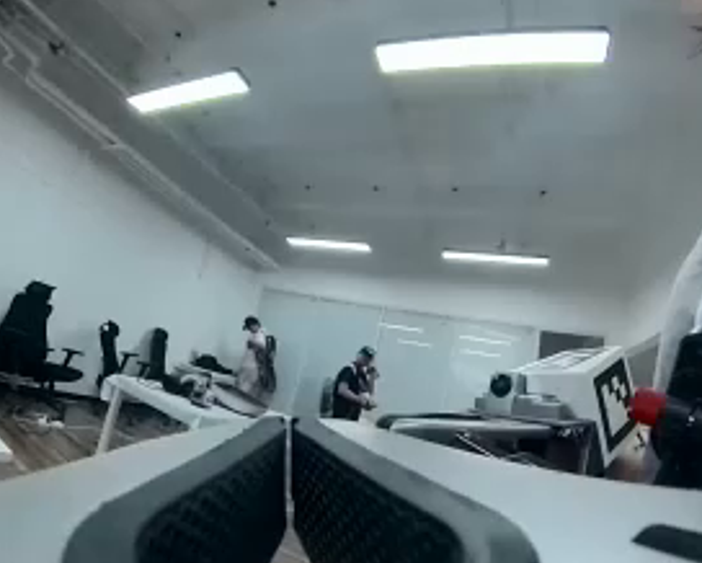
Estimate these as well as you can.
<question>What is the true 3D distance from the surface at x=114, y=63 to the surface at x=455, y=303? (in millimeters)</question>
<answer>~5330 millimeters</answer>
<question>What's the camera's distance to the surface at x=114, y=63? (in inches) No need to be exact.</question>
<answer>~128 inches</answer>
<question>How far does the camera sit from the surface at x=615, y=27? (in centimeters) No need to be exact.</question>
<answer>~226 centimeters</answer>
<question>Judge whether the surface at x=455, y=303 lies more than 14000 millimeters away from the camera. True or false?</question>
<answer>False</answer>
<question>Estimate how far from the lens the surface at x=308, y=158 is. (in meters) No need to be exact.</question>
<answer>~4.80 meters</answer>
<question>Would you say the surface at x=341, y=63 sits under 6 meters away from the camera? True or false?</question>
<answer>True</answer>
